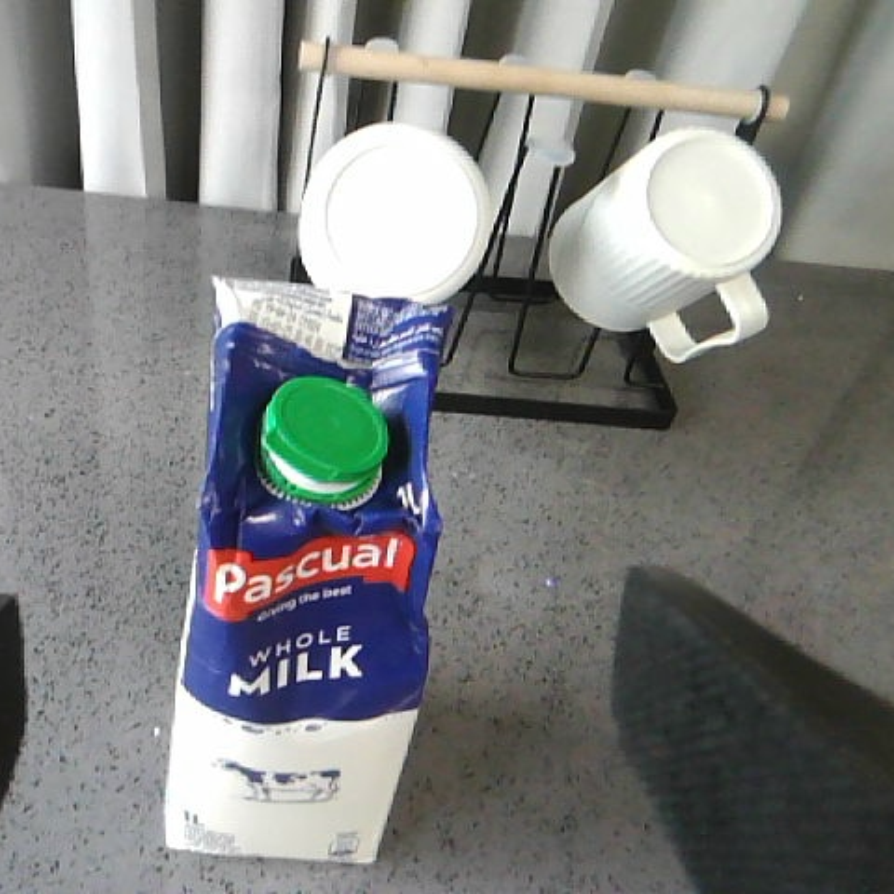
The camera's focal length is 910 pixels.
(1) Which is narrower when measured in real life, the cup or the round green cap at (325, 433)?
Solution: the round green cap
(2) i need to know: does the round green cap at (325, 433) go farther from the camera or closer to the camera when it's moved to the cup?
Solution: farther
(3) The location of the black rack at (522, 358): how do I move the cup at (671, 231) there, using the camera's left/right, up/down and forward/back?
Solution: 40 mm to the left, then 51 mm down, then 139 mm forward
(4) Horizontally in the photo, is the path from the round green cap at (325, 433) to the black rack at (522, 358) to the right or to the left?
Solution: right
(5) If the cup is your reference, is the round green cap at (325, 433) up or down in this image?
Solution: down
